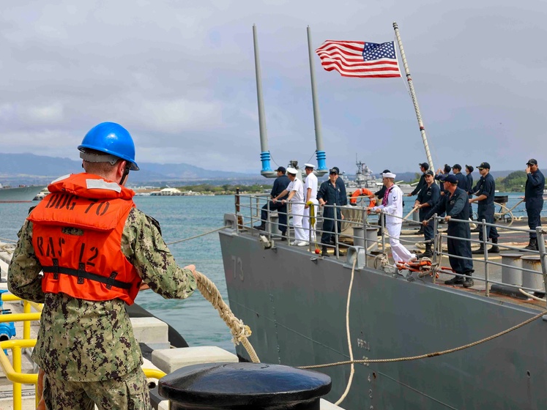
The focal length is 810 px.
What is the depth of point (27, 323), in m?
6.85
